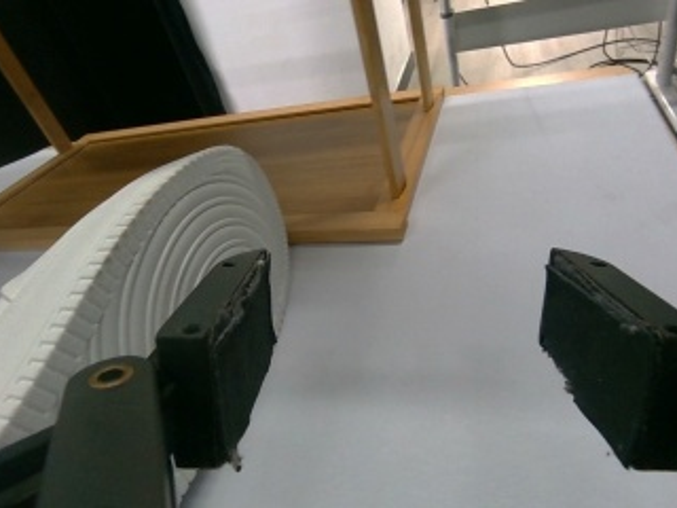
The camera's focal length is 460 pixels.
How far back from the lens is pixel [614, 233]?
=> 23.9 cm from the camera.
If I'm looking through this camera, how far away is pixel [134, 327]?
=> Around 15.2 cm.
Of pixel [284, 384] and pixel [77, 320], which lies nearer to the camera?
=> I'd say pixel [77, 320].
